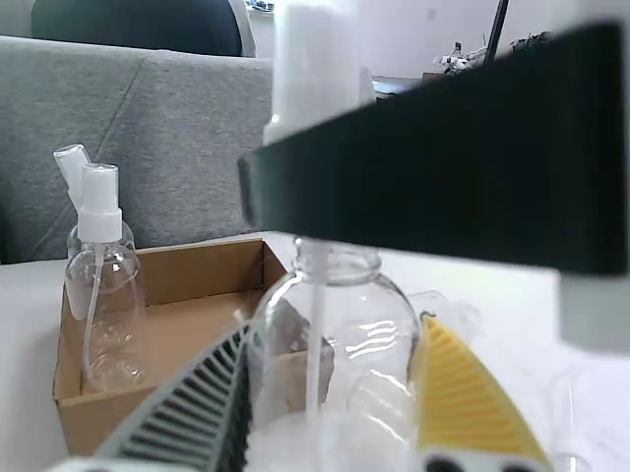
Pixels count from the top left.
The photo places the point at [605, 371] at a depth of 0.351 metres.
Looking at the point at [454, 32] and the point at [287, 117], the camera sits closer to the point at [287, 117].
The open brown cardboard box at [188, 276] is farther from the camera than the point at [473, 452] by 0.308 metres.
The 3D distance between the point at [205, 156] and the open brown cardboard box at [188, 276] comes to 0.145 metres.
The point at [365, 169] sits 0.068 metres from the camera.
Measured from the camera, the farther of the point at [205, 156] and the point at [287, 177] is the point at [205, 156].
